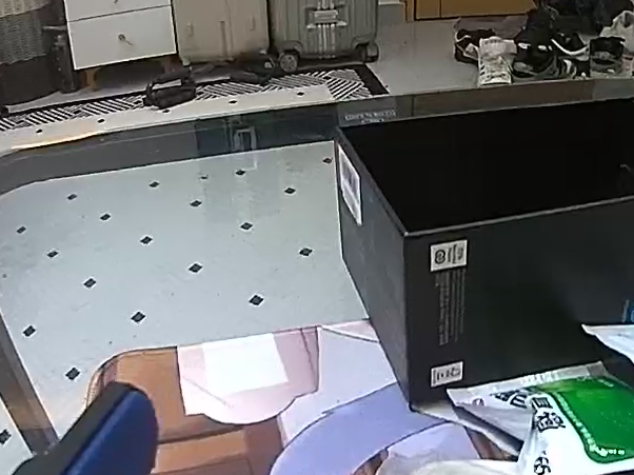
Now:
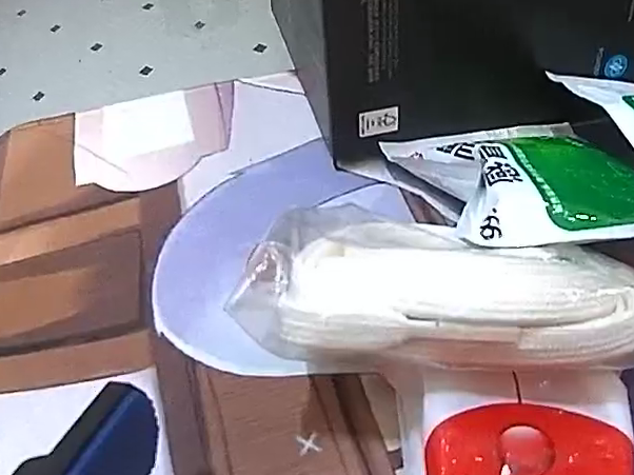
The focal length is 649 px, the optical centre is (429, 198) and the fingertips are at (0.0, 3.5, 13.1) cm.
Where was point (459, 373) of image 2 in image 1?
out of view
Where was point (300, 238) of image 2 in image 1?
out of view
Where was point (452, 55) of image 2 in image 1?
[505, 317]
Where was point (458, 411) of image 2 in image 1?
out of view
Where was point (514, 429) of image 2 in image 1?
out of view
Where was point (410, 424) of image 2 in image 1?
out of view
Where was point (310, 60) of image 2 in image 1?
[384, 315]
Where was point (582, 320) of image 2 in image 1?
out of view
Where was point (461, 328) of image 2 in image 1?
out of view
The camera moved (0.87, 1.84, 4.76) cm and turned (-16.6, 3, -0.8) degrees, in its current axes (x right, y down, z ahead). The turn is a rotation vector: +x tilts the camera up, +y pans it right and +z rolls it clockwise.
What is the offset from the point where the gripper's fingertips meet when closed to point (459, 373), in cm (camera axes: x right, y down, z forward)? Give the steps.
Match in image 1: out of view, so can't triangulate
Estimated depth ≈ 12.8 cm
Right of the camera = (x - centre x) × depth / focal length = (459 - 429) × 12.8 / 649 = 0.6 cm
Down from the camera = (y - centre y) × depth / focal length = (373 - 198) × 12.8 / 649 = 3.5 cm
From the fingertips = (right, down, depth) - fingertips = (0.6, 3.5, 12.8) - (0.0, 3.5, 13.1) = (0.6, 0.0, -0.3) cm
Between the fingers? yes
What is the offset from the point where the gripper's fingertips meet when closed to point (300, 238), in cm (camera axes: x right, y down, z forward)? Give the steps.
Match in image 1: out of view, so can't triangulate
Estimated depth ≈ 12.8 cm
Right of the camera = (x - centre x) × depth / focal length = (300 - 429) × 12.8 / 649 = -2.5 cm
Down from the camera = (y - centre y) × depth / focal length = (238 - 198) × 12.8 / 649 = 0.8 cm
From the fingertips = (right, down, depth) - fingertips = (-2.5, 0.8, 12.8) - (0.0, 3.5, 13.1) = (-2.5, -2.7, -0.3) cm
Between the fingers? no
